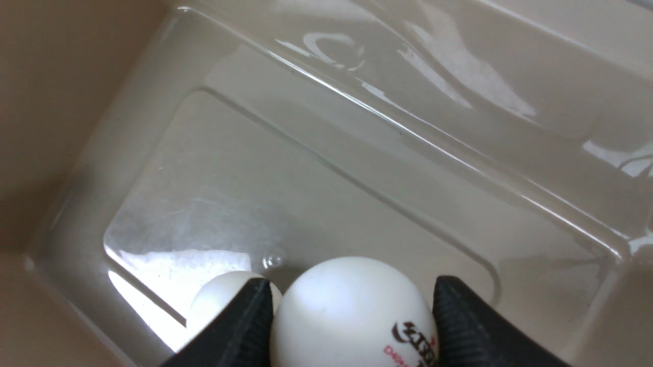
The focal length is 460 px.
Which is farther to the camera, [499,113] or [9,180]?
[9,180]

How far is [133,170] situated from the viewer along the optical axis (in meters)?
0.23

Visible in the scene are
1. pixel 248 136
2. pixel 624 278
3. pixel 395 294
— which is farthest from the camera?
pixel 248 136

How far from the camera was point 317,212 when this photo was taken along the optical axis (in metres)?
0.20

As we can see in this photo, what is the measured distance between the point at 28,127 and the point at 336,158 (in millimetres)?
143

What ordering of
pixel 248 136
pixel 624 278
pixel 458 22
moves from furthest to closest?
pixel 248 136 > pixel 458 22 > pixel 624 278

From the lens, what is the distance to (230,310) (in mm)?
98

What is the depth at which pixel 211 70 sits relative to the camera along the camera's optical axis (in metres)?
0.22

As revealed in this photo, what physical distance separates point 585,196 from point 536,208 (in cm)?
1.7

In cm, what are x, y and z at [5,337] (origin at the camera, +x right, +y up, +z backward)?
(-14.1, -6.2, -19.6)

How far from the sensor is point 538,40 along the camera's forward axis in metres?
0.18

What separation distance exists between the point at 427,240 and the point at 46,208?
192mm

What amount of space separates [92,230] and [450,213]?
0.567 ft

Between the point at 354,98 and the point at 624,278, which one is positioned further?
the point at 354,98

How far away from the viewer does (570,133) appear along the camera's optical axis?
0.584ft

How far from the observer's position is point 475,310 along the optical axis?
0.10 m

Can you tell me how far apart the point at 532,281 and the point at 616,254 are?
3.1 cm

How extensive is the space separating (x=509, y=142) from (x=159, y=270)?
0.17 m

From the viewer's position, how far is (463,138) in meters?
0.19

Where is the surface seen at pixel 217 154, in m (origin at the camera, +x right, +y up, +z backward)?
(-0.056, 0.017, -0.217)

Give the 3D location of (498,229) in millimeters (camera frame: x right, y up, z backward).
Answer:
(63, -15, -182)

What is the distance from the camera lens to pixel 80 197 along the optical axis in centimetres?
23.4
